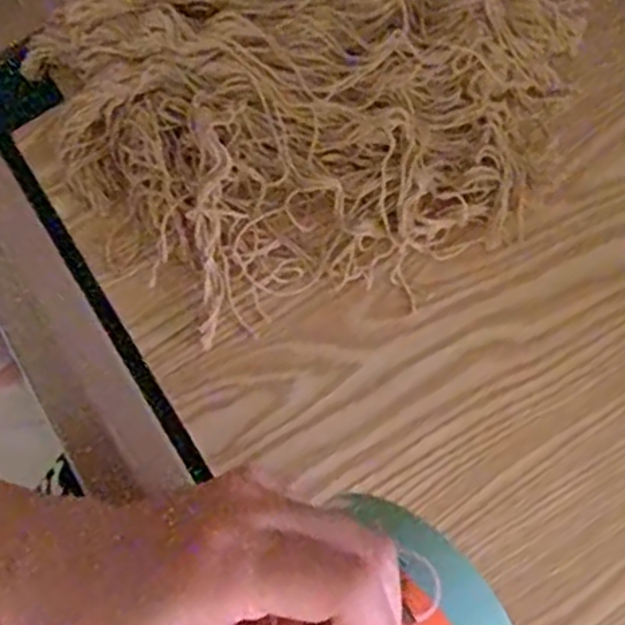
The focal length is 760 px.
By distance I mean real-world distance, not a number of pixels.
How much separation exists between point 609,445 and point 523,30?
0.837 ft

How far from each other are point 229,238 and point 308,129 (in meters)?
0.079

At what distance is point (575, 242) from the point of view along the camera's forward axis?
45.7cm

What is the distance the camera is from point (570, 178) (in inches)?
18.30

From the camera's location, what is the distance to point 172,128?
45.4 centimetres

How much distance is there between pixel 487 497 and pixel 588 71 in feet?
0.899

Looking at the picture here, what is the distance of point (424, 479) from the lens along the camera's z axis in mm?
432

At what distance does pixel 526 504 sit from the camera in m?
0.426

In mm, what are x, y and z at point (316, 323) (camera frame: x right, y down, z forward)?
(3, 6, 459)

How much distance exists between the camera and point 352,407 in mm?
447

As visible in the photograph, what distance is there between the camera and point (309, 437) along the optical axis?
17.50 inches

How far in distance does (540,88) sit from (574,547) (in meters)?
0.272

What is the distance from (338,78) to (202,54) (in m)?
0.082

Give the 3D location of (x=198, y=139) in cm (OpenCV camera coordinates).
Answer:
(-6.7, -10.3, 45.0)

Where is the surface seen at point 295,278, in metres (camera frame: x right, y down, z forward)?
(-0.010, -0.021, 0.458)

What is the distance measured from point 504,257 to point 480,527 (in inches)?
6.19

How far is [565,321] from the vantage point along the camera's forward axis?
0.447 m

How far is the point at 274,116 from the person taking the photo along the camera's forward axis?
44.3 cm
